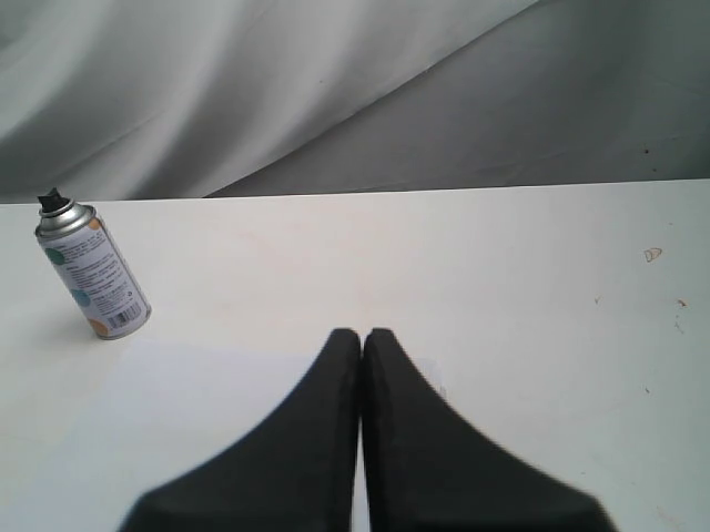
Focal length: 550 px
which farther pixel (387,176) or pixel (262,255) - pixel (387,176)
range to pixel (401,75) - 903 mm
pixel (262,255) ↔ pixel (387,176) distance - 434 mm
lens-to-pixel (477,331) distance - 477 mm
